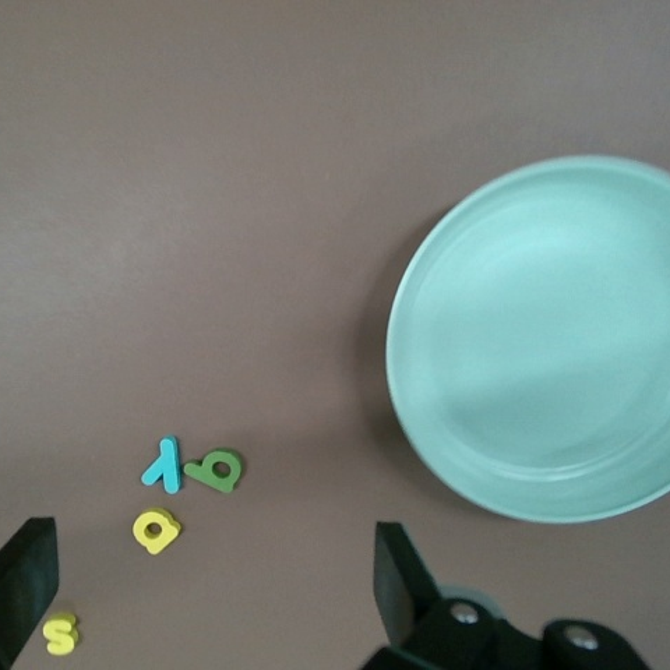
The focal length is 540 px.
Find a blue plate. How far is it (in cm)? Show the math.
Pixel: (542, 342)
Edge pixels: (542, 162), (542, 521)
Span in pixels = 521 - 162 = 359 px
True span ≈ 19.7 cm
Distance = focal length × true span / span in pixels = 540 × 19.7 / 359 = 29.6 cm
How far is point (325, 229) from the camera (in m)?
0.314
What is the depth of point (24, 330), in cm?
33.1
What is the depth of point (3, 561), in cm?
12.4
